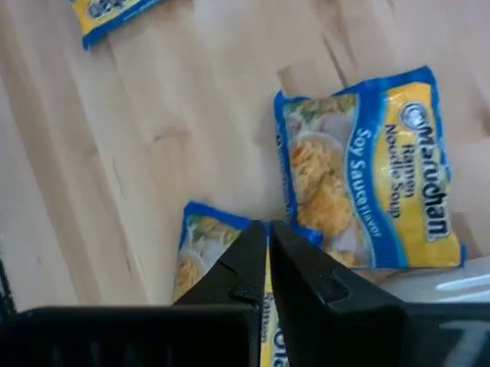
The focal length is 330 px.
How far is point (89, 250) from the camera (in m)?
0.31
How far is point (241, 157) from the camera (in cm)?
27.7
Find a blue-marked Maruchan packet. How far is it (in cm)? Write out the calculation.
Location: (361, 146)
Edge pixels: (351, 87), (381, 267)
Span in pixels = √((381 - 351)² + (267 - 87)²) = 182 px
Actual span ≈ 13.1 cm
Distance = focal length · actual span / span in pixels = 330 · 13.1 / 182 = 23.8 cm
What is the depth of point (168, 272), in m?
0.29
